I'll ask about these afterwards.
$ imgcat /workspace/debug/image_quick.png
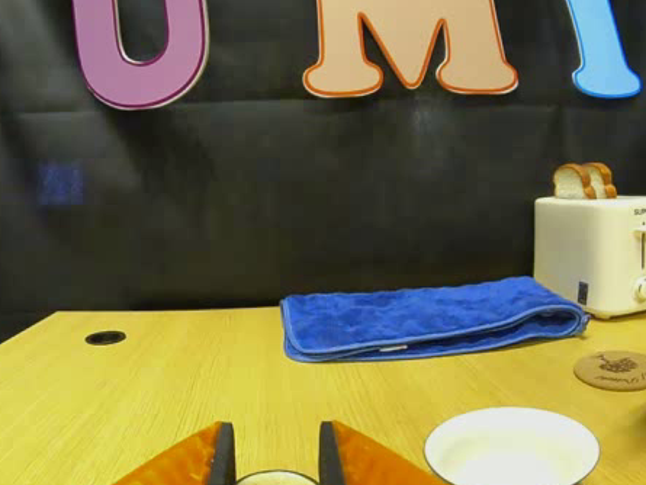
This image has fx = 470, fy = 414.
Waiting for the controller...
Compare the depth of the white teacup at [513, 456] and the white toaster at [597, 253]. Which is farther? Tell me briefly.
Looks like the white toaster.
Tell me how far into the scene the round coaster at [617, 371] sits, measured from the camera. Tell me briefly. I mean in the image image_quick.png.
35.7 cm from the camera.
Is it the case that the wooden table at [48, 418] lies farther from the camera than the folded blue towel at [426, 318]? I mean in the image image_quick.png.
no
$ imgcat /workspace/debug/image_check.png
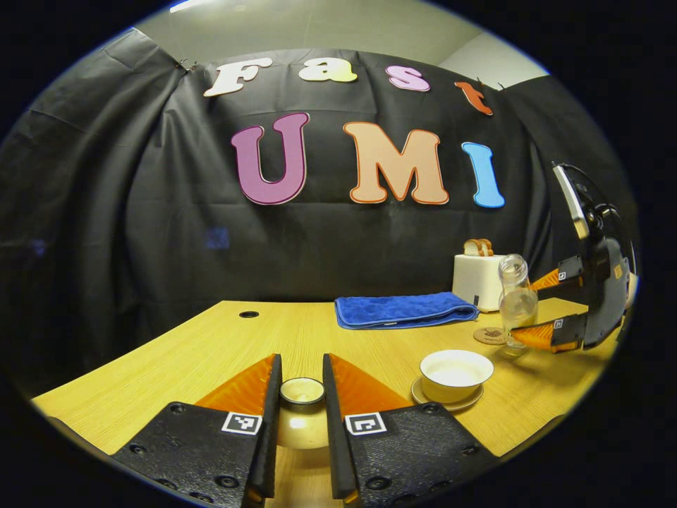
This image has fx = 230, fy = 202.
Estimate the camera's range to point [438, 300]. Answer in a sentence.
It's about 58.2 cm away.
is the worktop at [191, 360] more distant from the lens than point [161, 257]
no
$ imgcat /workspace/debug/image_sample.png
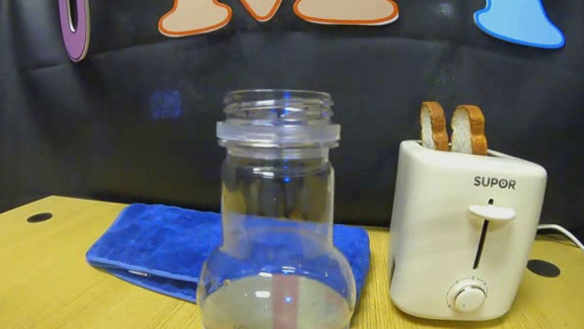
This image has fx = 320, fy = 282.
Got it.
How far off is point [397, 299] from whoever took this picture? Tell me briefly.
Around 25.1 cm.
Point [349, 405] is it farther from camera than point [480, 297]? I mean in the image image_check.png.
no
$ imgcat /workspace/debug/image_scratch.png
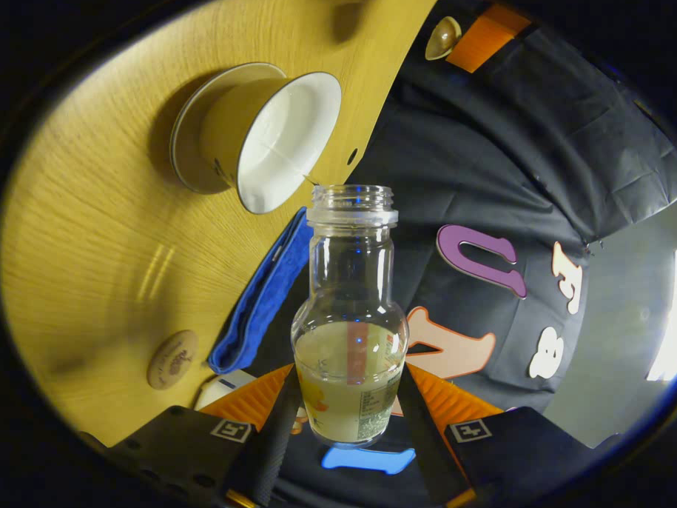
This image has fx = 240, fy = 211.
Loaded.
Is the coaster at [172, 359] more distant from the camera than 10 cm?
yes
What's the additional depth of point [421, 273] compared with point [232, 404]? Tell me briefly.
Roughly 54.5 cm farther from the camera.
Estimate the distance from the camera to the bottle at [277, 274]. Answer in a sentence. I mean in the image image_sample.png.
It's 8.5 cm away.
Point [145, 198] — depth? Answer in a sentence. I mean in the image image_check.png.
It's 46.4 cm away.
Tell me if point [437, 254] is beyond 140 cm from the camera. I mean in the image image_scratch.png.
no
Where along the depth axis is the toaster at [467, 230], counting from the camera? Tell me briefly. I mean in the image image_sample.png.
20.8 cm or so.
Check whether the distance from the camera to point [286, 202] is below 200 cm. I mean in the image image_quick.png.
yes
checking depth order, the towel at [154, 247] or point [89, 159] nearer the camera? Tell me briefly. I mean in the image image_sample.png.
The towel at [154, 247], it seems.
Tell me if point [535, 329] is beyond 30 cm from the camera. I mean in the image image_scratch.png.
yes
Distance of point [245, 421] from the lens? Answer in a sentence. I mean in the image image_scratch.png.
I'd say 6.4 cm.
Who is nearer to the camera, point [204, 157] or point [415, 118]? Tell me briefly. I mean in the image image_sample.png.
Looks like point [415, 118].
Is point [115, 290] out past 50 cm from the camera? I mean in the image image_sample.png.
no
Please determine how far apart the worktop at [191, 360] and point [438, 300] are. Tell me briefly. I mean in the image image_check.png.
Best guess: 60.3 cm.
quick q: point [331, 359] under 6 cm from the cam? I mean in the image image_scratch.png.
no
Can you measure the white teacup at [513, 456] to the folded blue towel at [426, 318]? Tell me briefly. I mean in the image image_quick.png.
About 32.0 cm, straight-line.
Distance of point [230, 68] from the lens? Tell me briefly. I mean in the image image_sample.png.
Roughly 44.7 cm.
